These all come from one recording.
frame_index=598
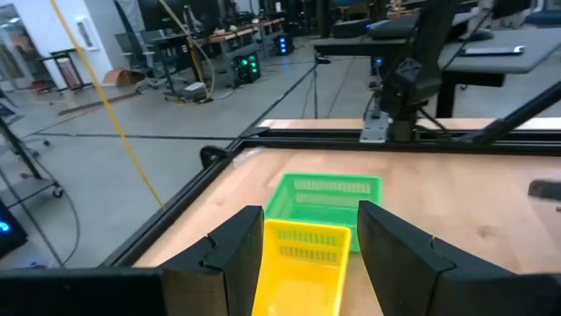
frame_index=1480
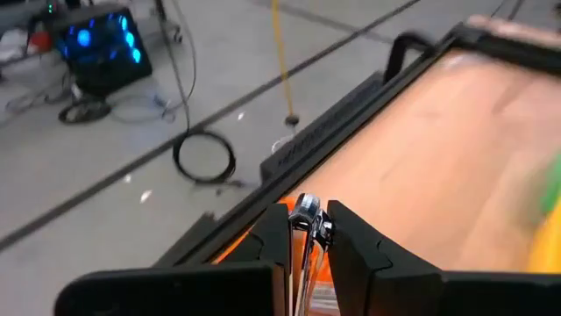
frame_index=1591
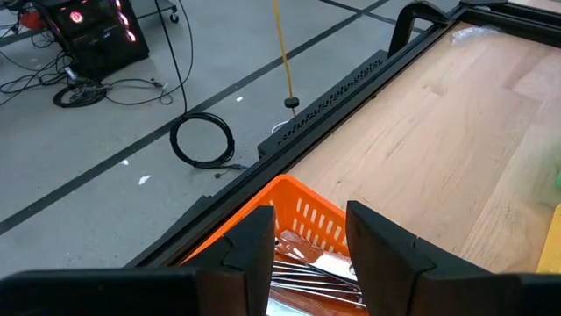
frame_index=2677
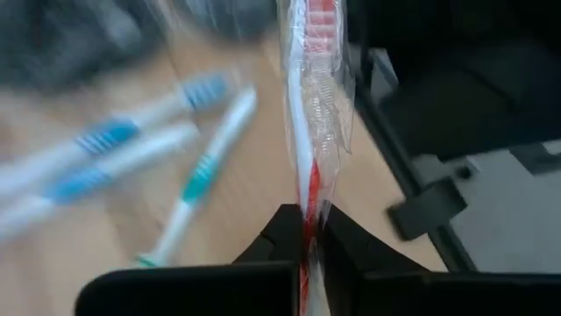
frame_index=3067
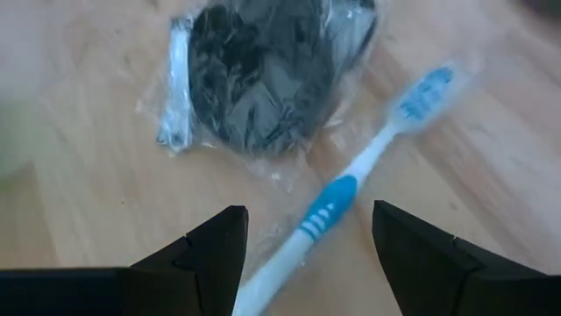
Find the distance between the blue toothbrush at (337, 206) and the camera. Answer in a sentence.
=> The blue toothbrush at (337, 206) lies at roughly 0.13 m from the camera.
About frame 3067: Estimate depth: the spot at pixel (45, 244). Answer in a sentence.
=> The camera is separated from the spot at pixel (45, 244) by 0.16 m.
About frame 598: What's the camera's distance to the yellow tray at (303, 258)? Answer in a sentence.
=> Seen from the camera, the yellow tray at (303, 258) lies at a depth of 0.37 m.
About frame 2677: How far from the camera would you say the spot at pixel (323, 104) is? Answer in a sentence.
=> Along the camera's viewing axis, the spot at pixel (323, 104) is 0.11 m out.
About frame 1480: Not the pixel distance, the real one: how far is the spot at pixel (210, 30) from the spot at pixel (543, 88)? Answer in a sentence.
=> The spot at pixel (210, 30) and the spot at pixel (543, 88) sit about 2.69 m from each other.
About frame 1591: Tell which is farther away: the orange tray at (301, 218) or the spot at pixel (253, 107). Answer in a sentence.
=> Of the pair the orange tray at (301, 218) and the spot at pixel (253, 107), the one farther out is the spot at pixel (253, 107).
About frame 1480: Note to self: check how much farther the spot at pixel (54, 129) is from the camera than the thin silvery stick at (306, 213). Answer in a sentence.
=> The spot at pixel (54, 129) is farther from the camera than the thin silvery stick at (306, 213) by 1.67 m.
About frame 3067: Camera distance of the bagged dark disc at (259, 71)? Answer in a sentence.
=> The depth of the bagged dark disc at (259, 71) is 0.15 m.
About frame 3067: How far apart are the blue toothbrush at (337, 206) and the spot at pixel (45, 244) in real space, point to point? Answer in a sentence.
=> The distance separating the blue toothbrush at (337, 206) and the spot at pixel (45, 244) is roughly 0.16 m.
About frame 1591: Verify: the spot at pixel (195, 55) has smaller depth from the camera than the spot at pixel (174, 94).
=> nope
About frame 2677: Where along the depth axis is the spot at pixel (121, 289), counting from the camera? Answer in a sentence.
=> The depth at the spot at pixel (121, 289) is 0.04 m.
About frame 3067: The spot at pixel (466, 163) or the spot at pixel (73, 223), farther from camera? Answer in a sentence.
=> Depth comparison of the spot at pixel (466, 163) and the spot at pixel (73, 223): the farther is the spot at pixel (73, 223).
